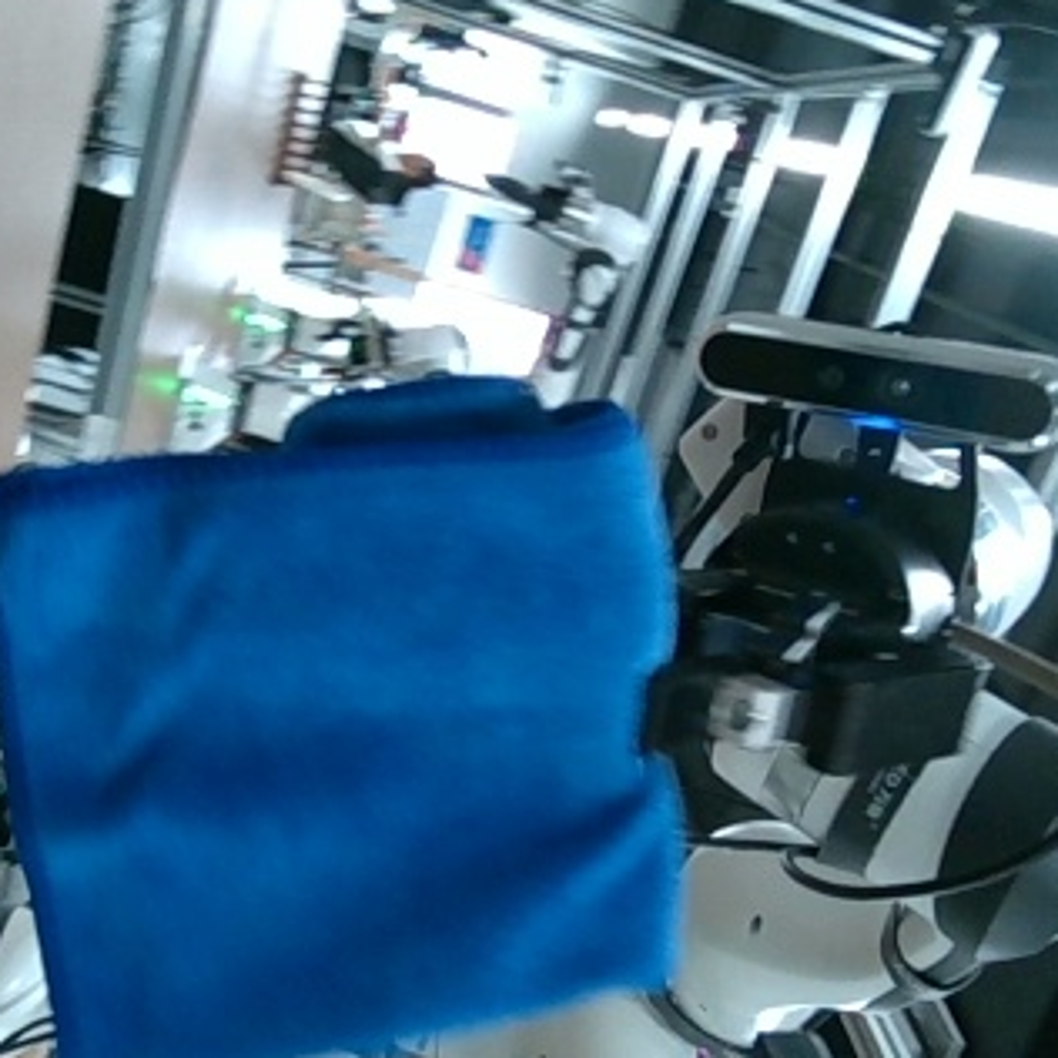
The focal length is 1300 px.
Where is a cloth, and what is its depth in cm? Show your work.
Position in the image: (339, 801)
Edges: (244, 457), (325, 1048)
Span in pixels = sqrt((325 - 244)**2 + (1048 - 457)**2) = 597 px
True span ~ 11.0 cm
Distance = focal length * true span / span in pixels = 1300 * 11.0 / 597 = 24.0 cm
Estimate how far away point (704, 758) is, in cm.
39.2
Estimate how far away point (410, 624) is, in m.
0.23
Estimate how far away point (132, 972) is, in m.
0.23
